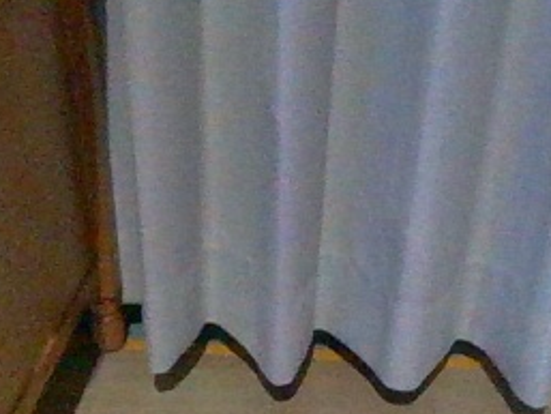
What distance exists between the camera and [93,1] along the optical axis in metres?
0.818

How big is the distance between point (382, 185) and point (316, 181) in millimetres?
70

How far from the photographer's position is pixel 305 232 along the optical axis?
853mm

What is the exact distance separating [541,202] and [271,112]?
27.7 cm

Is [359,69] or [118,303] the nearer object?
[359,69]

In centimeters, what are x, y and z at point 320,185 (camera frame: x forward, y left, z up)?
(84.6, -4.4, 2.0)

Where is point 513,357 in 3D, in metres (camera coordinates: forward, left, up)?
(0.904, -0.254, -0.161)

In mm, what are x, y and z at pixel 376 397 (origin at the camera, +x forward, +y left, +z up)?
(947, -113, -215)

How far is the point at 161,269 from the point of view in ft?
2.869

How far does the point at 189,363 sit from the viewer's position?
1.000m

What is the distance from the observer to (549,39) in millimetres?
779

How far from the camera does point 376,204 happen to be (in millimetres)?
866

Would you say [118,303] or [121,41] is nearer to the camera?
[121,41]

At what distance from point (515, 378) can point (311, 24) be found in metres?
0.435

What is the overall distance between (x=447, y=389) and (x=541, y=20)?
416 millimetres

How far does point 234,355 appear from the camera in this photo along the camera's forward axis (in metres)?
1.013

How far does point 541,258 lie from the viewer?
846mm

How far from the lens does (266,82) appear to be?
2.658ft

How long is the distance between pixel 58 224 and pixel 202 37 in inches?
8.68

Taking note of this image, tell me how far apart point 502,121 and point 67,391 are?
1.806 ft
